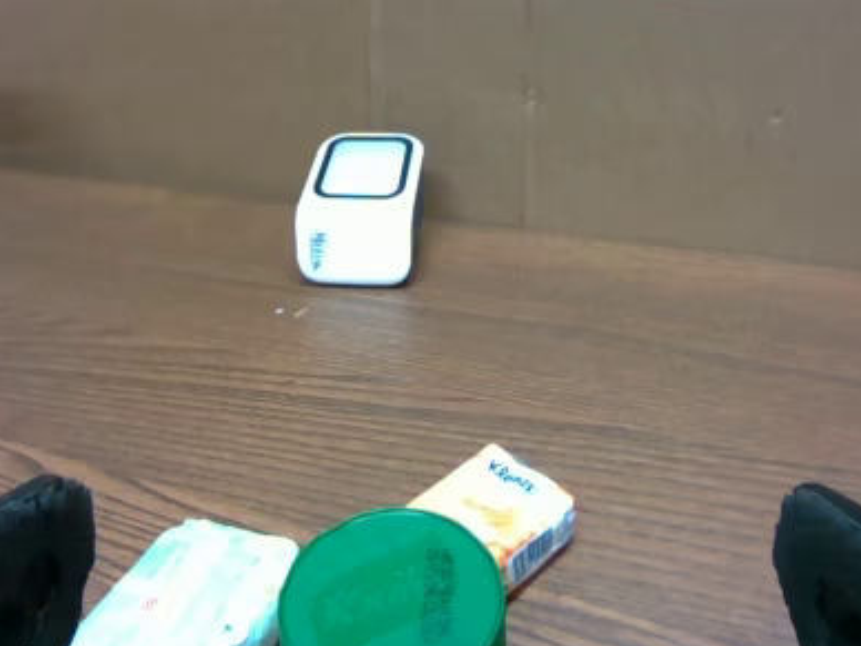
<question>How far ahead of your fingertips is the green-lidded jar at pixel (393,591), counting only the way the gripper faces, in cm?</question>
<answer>7.5</answer>
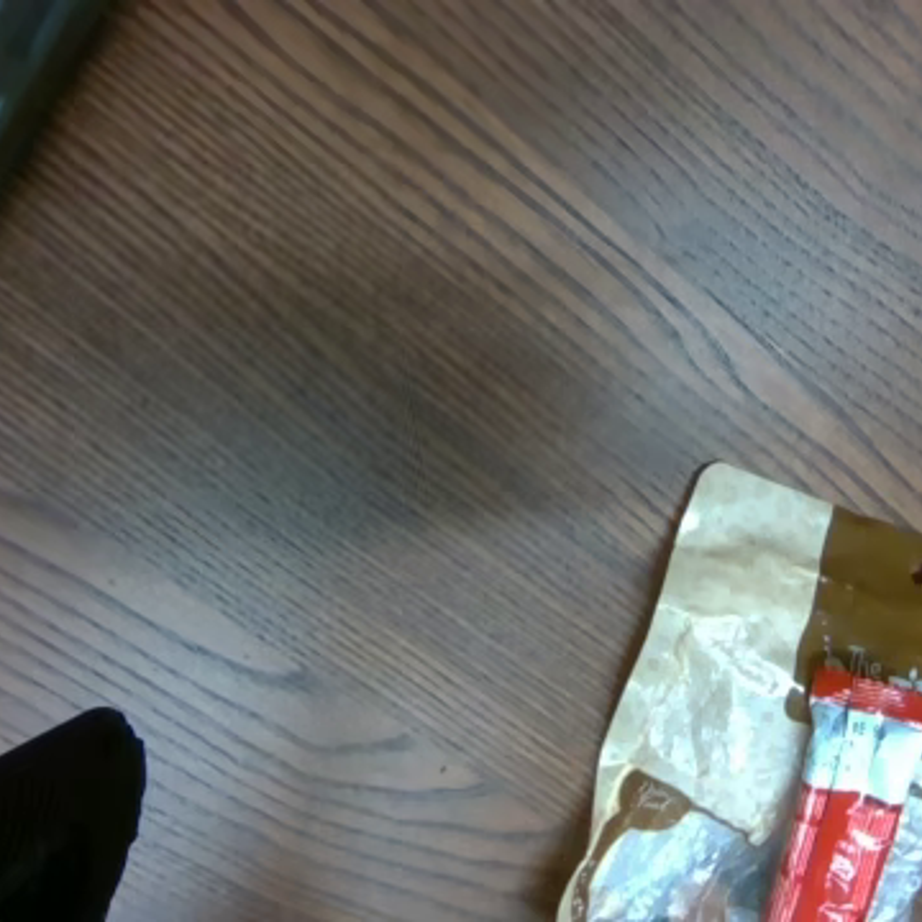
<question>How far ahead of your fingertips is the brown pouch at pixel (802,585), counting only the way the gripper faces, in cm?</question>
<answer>13.8</answer>
